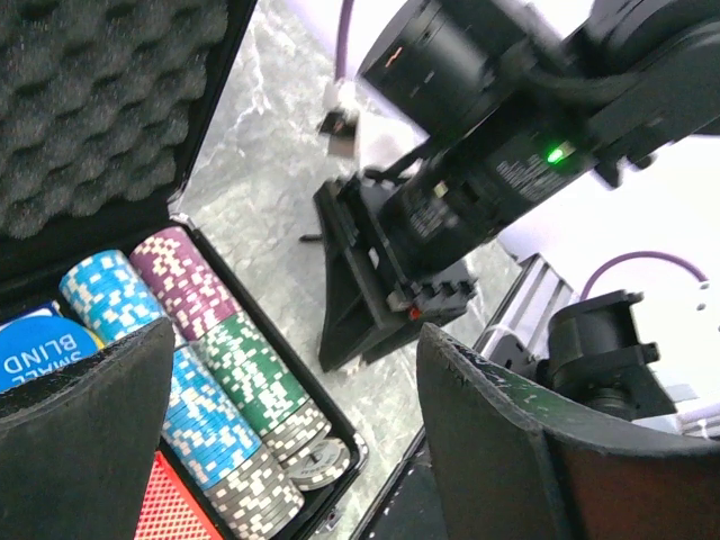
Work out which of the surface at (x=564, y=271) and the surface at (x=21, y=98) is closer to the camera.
For the surface at (x=564, y=271) versus the surface at (x=21, y=98), closer to the camera is the surface at (x=21, y=98).
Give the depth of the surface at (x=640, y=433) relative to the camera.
The depth of the surface at (x=640, y=433) is 72mm.
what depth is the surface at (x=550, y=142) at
The surface at (x=550, y=142) appears at a camera distance of 232mm.
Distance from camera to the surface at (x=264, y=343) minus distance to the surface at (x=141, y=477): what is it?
Measured from the camera, the surface at (x=264, y=343) sits behind the surface at (x=141, y=477) by 177mm.
